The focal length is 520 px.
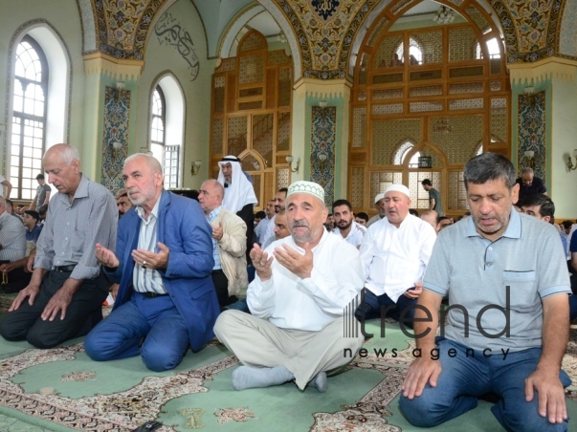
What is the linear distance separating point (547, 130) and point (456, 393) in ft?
25.8

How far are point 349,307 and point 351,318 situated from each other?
0.18 ft

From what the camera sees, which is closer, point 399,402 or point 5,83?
point 399,402

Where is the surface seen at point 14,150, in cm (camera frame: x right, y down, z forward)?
(-467, -112, 900)

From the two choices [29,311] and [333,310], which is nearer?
[333,310]

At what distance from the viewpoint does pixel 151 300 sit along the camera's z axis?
2913mm

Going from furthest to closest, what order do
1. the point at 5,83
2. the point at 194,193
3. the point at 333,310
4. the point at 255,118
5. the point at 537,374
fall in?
the point at 255,118, the point at 5,83, the point at 194,193, the point at 333,310, the point at 537,374

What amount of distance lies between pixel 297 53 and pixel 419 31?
244cm

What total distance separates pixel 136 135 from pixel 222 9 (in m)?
3.71

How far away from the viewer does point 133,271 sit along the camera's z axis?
2926 mm

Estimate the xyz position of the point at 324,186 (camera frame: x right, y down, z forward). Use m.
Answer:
(0.69, -0.55, 9.87)

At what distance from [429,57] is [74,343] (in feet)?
29.9

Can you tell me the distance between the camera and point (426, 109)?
10.1 metres

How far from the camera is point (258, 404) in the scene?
2148 mm

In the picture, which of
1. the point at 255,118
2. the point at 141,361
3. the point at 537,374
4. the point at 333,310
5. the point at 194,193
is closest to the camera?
the point at 537,374

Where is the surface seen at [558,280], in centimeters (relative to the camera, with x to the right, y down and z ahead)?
(94, 23, 181)

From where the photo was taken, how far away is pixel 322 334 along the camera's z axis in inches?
92.1

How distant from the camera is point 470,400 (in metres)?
2.05

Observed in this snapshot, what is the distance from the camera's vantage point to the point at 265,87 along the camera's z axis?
453 inches

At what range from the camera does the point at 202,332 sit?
282 centimetres

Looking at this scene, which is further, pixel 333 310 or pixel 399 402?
pixel 333 310

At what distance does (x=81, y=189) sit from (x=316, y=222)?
5.16 feet

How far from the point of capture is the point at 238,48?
11.9 meters
